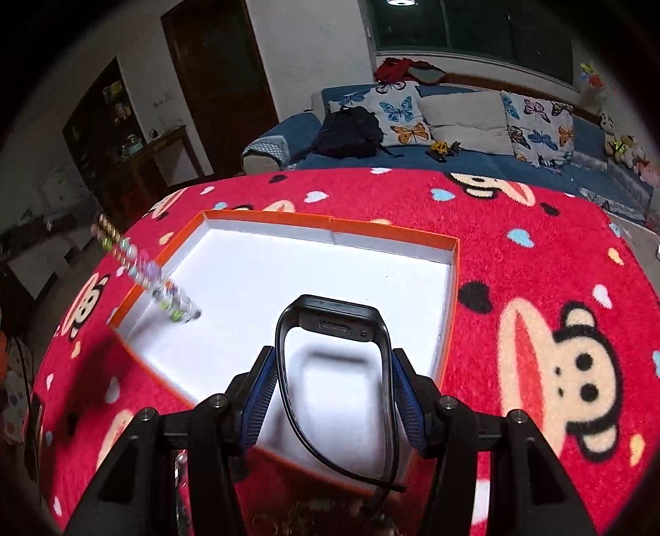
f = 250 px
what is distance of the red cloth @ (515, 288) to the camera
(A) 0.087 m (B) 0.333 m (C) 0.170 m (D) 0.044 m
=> C
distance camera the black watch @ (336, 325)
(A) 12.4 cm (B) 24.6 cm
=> A
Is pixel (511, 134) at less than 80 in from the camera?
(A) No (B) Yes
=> B
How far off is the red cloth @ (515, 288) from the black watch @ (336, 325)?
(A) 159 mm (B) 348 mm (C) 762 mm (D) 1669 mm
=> A
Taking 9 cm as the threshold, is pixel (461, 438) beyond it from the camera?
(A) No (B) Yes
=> A
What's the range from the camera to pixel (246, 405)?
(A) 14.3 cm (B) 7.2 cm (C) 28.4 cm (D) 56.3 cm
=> B
